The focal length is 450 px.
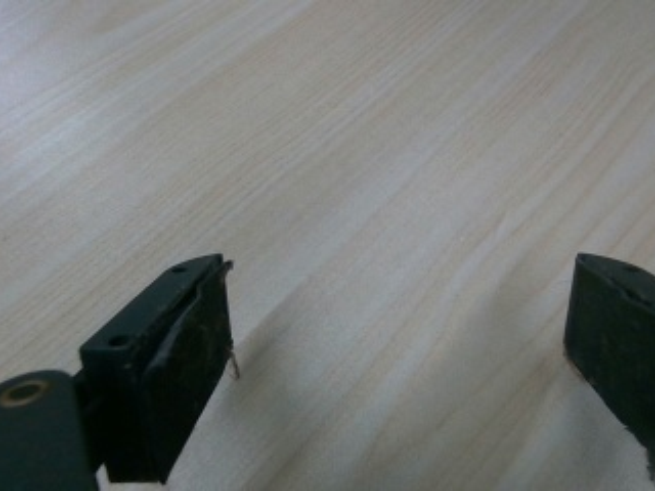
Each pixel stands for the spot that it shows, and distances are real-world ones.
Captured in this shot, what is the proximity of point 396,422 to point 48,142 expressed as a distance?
0.465ft

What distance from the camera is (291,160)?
0.140 meters

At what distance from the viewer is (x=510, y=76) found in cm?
14.6

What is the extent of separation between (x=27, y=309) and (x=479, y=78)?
0.154m

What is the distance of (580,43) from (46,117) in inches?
7.36

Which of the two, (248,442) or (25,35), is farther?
(25,35)

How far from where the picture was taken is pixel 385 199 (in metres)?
0.130

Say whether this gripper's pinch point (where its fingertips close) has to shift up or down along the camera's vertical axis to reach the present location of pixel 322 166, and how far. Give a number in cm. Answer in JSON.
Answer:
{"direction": "up", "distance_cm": 3.2}

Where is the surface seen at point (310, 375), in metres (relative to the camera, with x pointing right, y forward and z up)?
(-0.004, 0.111, -0.032)

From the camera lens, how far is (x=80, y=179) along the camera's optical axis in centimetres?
14.6

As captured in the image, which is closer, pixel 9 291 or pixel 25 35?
pixel 9 291

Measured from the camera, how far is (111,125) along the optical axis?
0.154 metres

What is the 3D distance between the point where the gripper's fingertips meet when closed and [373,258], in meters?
0.012

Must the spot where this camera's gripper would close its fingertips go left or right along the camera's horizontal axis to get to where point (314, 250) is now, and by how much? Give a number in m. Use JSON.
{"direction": "left", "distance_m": 0.022}

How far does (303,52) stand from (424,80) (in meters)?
0.045

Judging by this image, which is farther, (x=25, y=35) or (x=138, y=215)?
(x=25, y=35)

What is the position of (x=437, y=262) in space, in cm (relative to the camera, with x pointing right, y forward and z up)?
(3.0, 12.0, -0.5)

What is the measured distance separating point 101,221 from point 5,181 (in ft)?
0.128

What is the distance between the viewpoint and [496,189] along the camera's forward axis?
128mm

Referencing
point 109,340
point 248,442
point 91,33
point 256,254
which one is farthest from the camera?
point 91,33

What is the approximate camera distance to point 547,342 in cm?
10.8

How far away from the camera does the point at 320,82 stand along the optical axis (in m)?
0.153

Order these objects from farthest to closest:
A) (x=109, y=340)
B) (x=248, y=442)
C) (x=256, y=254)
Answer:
(x=256, y=254)
(x=248, y=442)
(x=109, y=340)

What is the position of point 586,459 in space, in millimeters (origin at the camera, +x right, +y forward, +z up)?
(59, 96, -49)

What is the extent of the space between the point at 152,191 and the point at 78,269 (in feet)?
0.099

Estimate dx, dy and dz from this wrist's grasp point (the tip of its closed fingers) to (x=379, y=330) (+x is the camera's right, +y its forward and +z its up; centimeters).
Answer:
(-0.5, 0.2, -1.4)

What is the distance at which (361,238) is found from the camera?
0.413 ft
